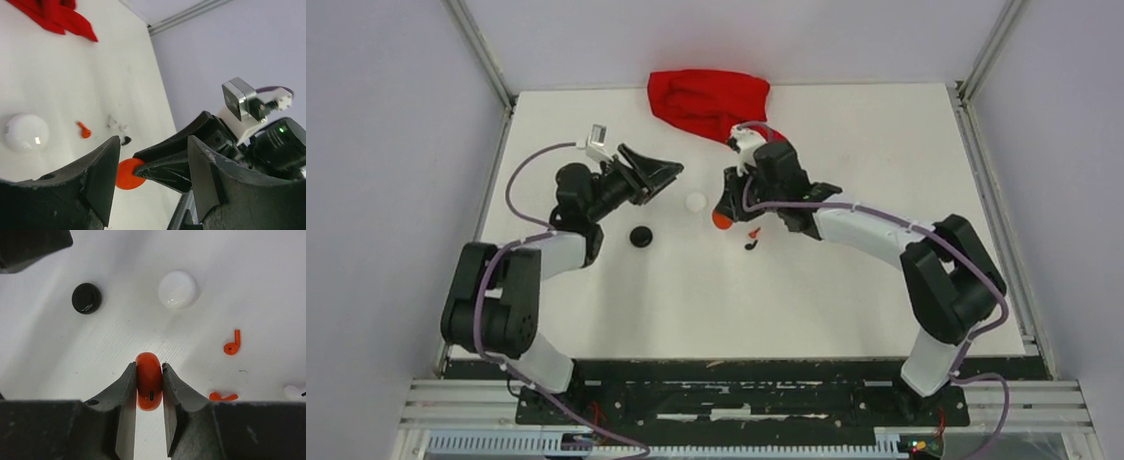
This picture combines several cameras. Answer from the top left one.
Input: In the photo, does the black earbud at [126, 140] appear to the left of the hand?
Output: Yes.
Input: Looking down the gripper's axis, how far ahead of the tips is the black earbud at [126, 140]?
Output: Roughly 15.1 centimetres.
